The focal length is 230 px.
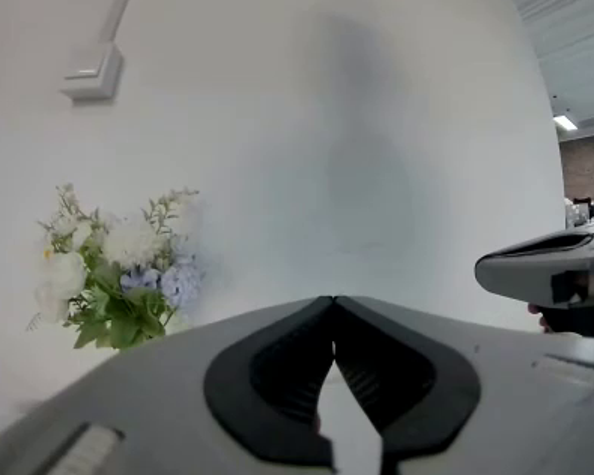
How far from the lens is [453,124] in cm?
45.4

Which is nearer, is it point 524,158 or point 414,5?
point 414,5

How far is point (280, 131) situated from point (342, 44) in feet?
0.817

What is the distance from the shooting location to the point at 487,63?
0.482 meters

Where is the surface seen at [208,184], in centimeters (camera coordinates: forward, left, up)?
(34.2, 14.1, 7.9)

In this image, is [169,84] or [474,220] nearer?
[169,84]

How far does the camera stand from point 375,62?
0.378m

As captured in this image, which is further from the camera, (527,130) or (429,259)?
(527,130)

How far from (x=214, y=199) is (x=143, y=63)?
0.877 feet

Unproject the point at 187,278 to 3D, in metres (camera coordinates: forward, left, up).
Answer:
(0.215, 0.105, -0.042)

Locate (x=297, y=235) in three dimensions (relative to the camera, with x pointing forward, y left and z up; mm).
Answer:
(389, 0, 4)

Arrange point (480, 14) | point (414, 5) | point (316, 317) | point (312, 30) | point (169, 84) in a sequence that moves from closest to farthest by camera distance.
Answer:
point (316, 317), point (169, 84), point (312, 30), point (414, 5), point (480, 14)

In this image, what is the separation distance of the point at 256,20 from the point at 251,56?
89 mm

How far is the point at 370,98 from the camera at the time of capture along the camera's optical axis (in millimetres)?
387

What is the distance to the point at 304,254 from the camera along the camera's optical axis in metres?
0.397

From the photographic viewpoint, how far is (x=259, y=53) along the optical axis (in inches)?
12.67

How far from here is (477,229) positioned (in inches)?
20.16

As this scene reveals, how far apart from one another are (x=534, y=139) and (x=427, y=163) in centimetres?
78.1

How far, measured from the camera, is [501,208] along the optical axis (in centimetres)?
54.1

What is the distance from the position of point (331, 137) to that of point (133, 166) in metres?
0.337

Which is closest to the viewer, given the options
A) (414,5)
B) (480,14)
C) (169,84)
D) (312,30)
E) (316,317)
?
(316,317)

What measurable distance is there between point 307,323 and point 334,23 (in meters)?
0.552

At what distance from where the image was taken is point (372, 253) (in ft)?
1.410
